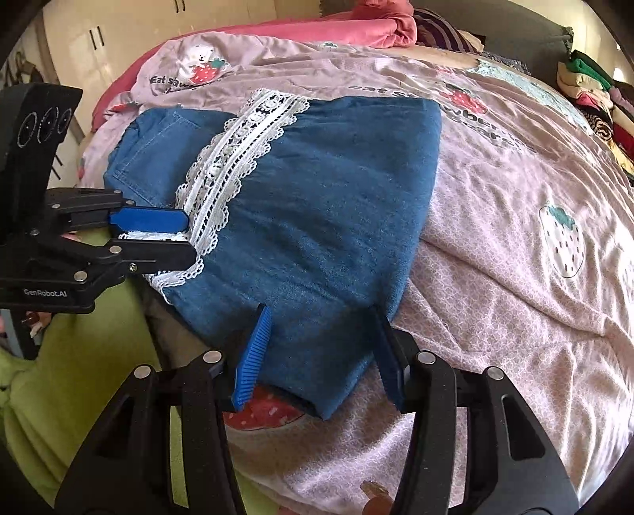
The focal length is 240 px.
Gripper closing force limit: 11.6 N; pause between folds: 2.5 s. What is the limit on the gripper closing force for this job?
The gripper closing force limit is 11.6 N.
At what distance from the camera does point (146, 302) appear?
152 mm
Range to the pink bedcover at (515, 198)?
140 mm
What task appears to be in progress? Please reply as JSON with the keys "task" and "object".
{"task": "folding or arranging a garment", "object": "blue denim garment with white lace trim"}
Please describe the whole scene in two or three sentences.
A blue denim garment with white lace trim lies on a bed covered by a pale pink sheet with strawberry prints. Black gripper jaws with blue pads reach in from the bottom and the left. Stacked folded fabrics are visible at the upper right, and pale cabinets stand in the background.
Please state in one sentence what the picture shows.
The picture shows black grippers with blue pads positioned around a lace-trimmed denim garment on a bed.
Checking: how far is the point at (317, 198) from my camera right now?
135 mm
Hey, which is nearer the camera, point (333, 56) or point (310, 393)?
Point (310, 393)
